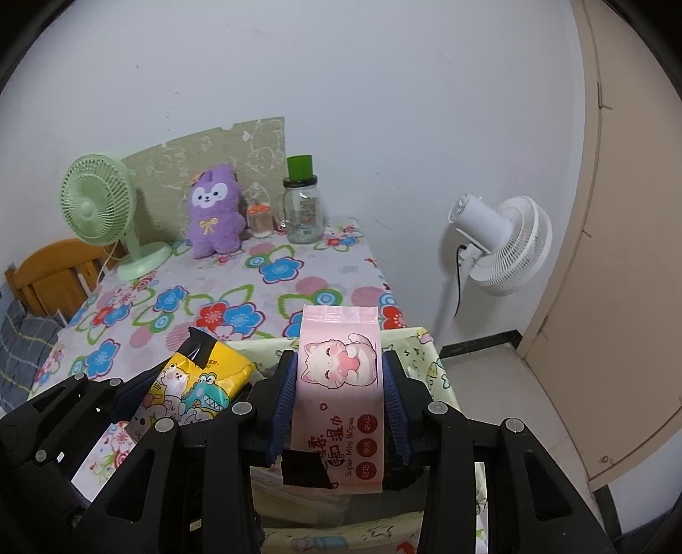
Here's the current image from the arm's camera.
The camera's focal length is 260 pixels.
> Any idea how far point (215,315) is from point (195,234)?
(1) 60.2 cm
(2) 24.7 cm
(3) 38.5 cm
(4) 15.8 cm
2
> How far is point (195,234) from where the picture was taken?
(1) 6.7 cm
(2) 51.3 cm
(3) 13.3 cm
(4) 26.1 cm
2
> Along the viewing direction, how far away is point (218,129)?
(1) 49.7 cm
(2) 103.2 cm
1
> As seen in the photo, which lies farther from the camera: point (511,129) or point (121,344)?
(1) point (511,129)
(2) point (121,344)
1
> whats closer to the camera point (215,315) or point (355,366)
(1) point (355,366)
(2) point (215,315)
1
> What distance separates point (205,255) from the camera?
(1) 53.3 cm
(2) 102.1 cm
1
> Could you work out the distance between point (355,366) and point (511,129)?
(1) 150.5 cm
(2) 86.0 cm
2
